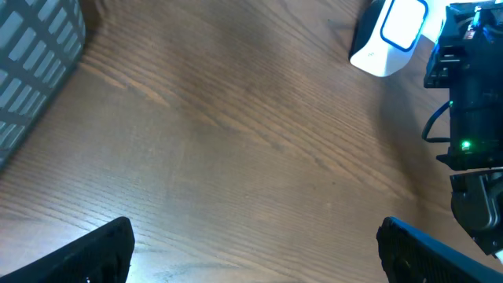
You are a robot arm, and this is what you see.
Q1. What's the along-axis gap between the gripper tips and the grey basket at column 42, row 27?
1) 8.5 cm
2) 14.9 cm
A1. 2

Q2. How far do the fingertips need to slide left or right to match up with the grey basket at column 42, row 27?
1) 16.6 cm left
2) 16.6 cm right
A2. 1

